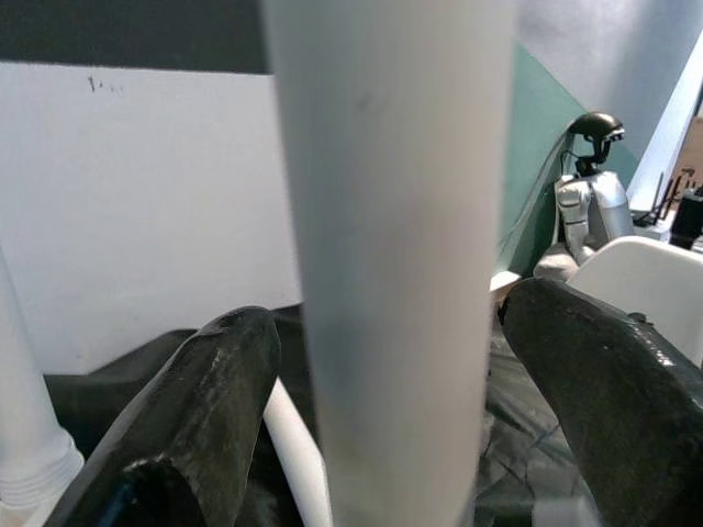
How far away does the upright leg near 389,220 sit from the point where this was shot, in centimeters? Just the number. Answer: 6.8
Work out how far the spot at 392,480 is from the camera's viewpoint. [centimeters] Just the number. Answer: 8.9
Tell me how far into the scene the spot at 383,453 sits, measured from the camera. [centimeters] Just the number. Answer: 8.6
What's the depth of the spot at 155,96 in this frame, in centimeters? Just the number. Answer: 50.0
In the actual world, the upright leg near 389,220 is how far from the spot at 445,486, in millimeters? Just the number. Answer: 62
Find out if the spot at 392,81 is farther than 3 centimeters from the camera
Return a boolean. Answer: True
